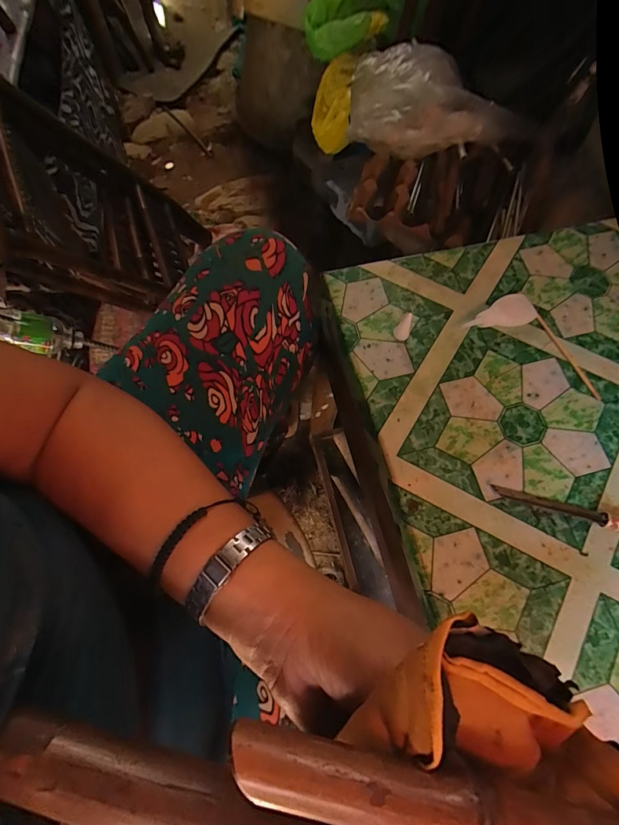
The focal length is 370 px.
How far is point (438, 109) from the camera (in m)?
0.482
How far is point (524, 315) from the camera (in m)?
0.347
